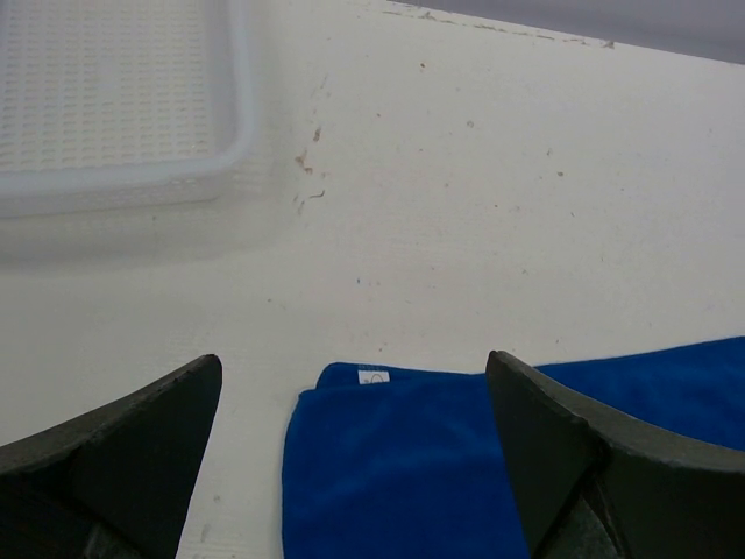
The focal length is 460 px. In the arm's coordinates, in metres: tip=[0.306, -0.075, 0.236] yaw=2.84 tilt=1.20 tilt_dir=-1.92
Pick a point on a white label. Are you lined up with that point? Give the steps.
White label: pixel (368, 377)
Spot straight below the gripper: (327, 411)
Gap right in the picture ≈ 0.033 m
Gap up in the picture ≈ 0.027 m
Picture right, in the arm's axes = (cos(yaw), sin(yaw)) = (cos(2.84), sin(2.84)) = (-0.955, 0.297)
Picture up, in the arm's axes = (-sin(yaw), cos(yaw)) = (-0.297, -0.955)
Move = gap right · picture right + gap up · picture up = 0.033 · (-0.955, 0.297) + 0.027 · (-0.297, -0.955) = (-0.040, -0.016) m
Target = tip + move = (0.306, -0.075) + (-0.040, -0.016) = (0.266, -0.091) m
Length of the move = √((-0.040)² + (-0.016)²) = 0.043 m
Lined up (within 0.02 m)? 0.043 ≥ 0.02, so no
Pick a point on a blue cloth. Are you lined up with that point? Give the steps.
Blue cloth: pixel (394, 472)
Spot straight below the gripper: (327, 411)
Gap right in the picture ≈ 0.052 m
Gap up in the picture ≈ -0.045 m
Picture right, in the arm's axes = (cos(yaw), sin(yaw)) = (cos(2.84), sin(2.84)) = (-0.955, 0.297)
Picture up, in the arm's axes = (-sin(yaw), cos(yaw)) = (-0.297, -0.955)
Move = gap right · picture right + gap up · picture up = 0.052 · (-0.955, 0.297) + (-0.045) · (-0.297, -0.955) = (-0.036, 0.058) m
Target = tip + move = (0.306, -0.075) + (-0.036, 0.058) = (0.270, -0.017) m
Length of the move = √((-0.036)² + 0.058²) = 0.068 m
Lined up (within 0.02 m)? 0.068 ≥ 0.02, so no
